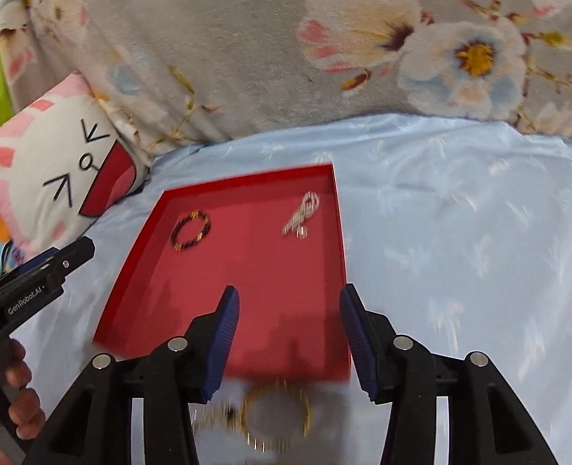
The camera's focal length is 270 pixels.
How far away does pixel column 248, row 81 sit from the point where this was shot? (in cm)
The camera is 38.3 centimeters from pixel column 248, row 81.
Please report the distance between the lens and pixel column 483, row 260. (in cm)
Roughly 22.1 centimeters from the viewpoint.
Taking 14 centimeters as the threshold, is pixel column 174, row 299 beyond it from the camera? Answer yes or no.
Yes.
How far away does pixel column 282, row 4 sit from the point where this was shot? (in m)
The camera is 0.259 meters from pixel column 282, row 4.
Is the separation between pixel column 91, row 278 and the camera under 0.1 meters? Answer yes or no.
No.
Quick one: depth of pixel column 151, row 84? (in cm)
Pixel column 151, row 84 sits about 39.6 centimeters away.
